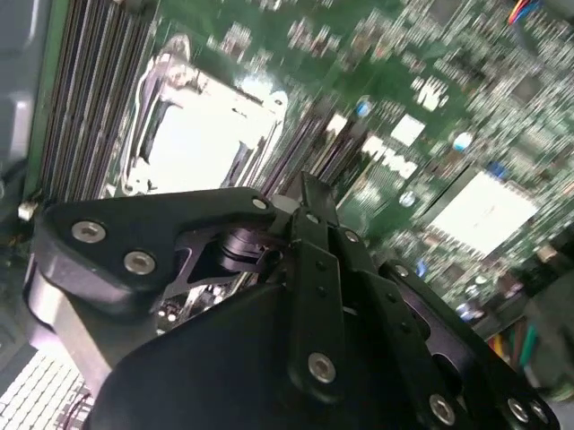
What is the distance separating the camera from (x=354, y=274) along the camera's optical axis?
0.109 m

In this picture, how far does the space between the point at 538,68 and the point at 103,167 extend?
0.785 ft

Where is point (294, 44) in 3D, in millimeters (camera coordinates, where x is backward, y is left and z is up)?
(-171, -4, 81)

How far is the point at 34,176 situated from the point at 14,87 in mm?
60

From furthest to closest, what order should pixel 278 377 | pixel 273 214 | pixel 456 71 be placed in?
1. pixel 456 71
2. pixel 273 214
3. pixel 278 377

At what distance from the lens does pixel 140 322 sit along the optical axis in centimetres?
7.1

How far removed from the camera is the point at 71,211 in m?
0.075

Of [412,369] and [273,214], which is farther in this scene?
[273,214]

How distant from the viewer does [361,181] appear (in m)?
0.206

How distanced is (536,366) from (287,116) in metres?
0.204

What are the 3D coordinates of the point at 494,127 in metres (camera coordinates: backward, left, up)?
(-0.183, -0.109, 0.044)

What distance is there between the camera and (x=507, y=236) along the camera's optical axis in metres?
0.203

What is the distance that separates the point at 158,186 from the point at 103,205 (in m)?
0.137

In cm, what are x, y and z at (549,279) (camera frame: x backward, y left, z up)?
(-21.2, -15.9, -4.1)

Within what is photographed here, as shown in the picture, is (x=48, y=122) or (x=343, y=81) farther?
(x=48, y=122)

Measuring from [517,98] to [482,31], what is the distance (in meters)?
0.039

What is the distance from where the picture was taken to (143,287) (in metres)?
0.068

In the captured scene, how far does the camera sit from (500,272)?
231mm

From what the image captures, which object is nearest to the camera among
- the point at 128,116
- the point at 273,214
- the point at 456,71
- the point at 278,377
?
the point at 278,377

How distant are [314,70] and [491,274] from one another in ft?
0.573

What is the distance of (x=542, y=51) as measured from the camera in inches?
6.42

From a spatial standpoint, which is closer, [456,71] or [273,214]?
[273,214]

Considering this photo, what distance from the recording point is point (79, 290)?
0.069 metres
